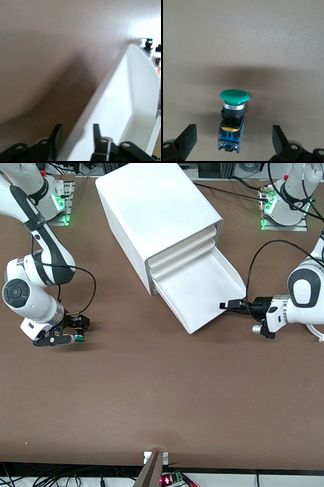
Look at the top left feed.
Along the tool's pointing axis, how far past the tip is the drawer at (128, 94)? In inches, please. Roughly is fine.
~6 in

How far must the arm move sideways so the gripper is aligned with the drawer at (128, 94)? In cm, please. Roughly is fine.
Right: 12 cm

